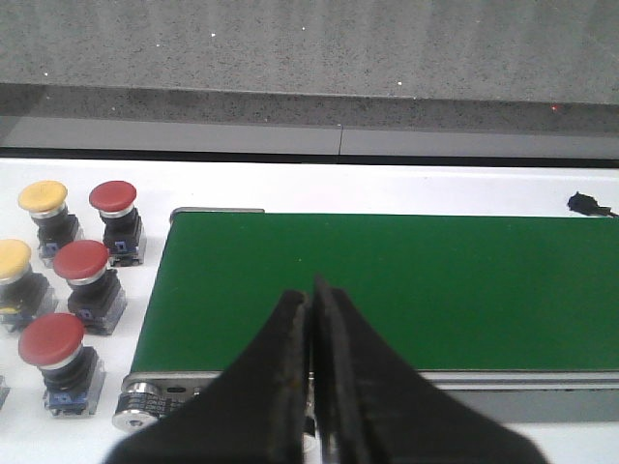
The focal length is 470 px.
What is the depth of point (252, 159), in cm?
59.2
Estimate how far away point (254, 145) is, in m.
0.578
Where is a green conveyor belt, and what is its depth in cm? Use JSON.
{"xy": [462, 292], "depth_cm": 35.6}
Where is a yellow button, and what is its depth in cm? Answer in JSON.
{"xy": [44, 195], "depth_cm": 40.8}
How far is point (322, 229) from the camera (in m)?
0.400
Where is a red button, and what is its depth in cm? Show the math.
Pixel: (52, 337)
Endpoints: (19, 339), (81, 339)
Size in the image = 81 - 19 = 62 px
Actual size ≈ 3.8 cm
Depth = focal length * actual size / size in the image = 470 * 3.8 / 62 = 28.8 cm
